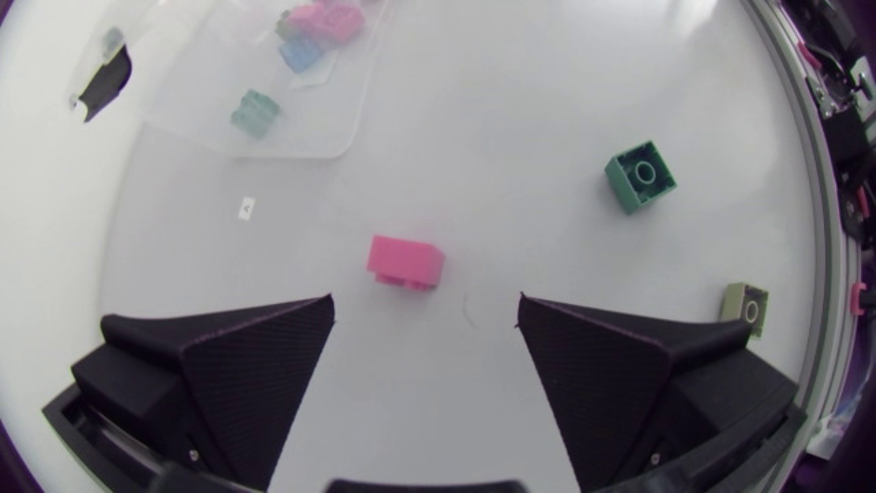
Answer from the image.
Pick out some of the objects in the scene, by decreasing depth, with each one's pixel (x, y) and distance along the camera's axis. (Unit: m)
- blue toy brick: [299, 54], 0.242 m
- pink toy brick: [344, 25], 0.240 m
- teal toy brick: [255, 114], 0.234 m
- clear plastic container: [199, 59], 0.186 m
- pink toy brick: [409, 264], 0.150 m
- teal toy brick: [638, 175], 0.140 m

